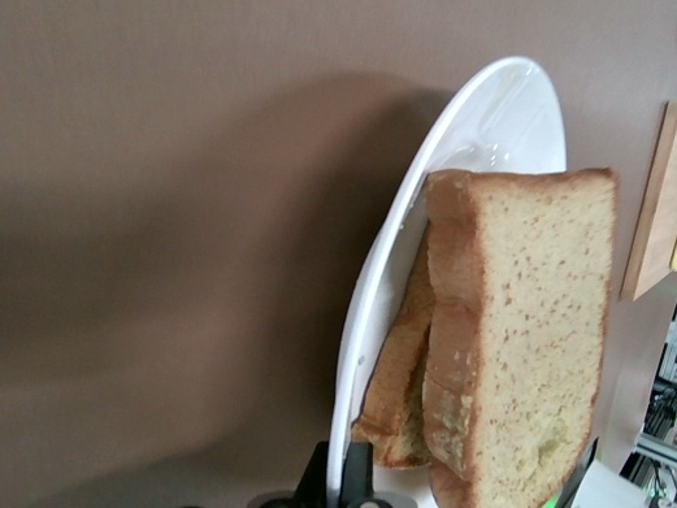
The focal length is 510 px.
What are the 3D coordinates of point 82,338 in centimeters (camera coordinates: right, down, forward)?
(-6.0, 2.0, 12.2)

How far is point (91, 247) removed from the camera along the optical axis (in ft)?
0.391

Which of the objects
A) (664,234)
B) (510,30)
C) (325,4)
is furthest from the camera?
(664,234)

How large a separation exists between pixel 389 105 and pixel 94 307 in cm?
12.1

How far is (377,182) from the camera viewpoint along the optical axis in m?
0.191

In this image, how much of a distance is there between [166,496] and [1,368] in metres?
0.065

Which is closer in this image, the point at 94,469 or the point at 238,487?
the point at 94,469

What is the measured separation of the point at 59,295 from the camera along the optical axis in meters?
0.116

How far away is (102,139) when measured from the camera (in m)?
0.116

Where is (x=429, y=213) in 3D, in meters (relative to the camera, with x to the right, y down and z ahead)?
(0.027, -0.012, 0.147)

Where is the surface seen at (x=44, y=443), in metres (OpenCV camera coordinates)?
(-0.069, 0.045, 0.120)

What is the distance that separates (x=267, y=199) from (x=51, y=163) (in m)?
0.059

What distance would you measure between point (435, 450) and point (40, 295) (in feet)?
0.385

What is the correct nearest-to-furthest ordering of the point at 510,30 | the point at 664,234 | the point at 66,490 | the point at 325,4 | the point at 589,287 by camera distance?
1. the point at 66,490
2. the point at 325,4
3. the point at 589,287
4. the point at 510,30
5. the point at 664,234

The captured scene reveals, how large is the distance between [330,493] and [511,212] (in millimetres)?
92

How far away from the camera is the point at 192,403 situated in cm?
14.9

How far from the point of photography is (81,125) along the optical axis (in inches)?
4.44

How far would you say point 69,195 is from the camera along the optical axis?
114 millimetres

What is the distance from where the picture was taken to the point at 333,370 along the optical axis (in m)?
0.193

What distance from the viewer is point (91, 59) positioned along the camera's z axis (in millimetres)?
112

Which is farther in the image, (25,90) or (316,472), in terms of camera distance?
(316,472)

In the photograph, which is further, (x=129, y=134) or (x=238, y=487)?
(x=238, y=487)

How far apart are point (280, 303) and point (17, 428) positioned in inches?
3.04
